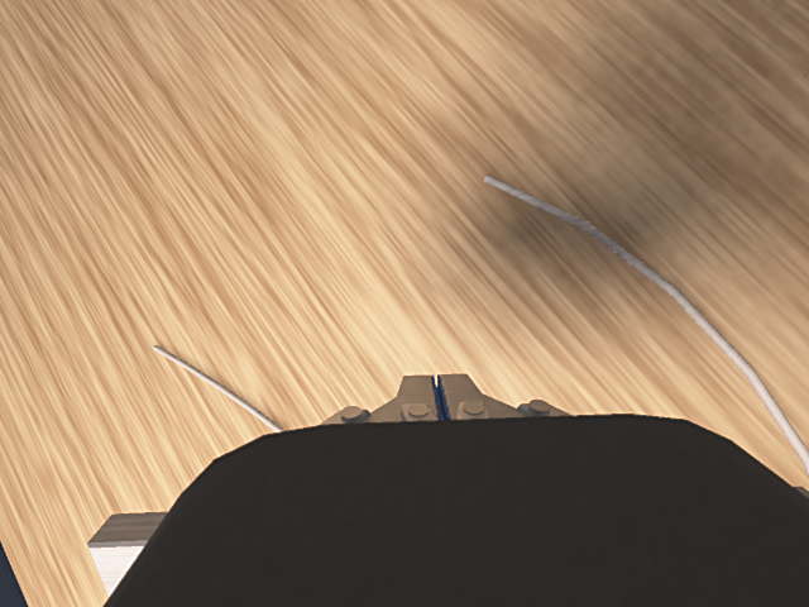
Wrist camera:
### Which of the spot at pixel (573,244) and the spot at pixel (276,200) has the smaller distance to the fingertips?
The spot at pixel (573,244)

### The spot at pixel (449,66): how do the jaws need to move on all three axes to get there? No need to be exact.
Right: 0.02 m; up: 0.11 m; forward: 0.11 m

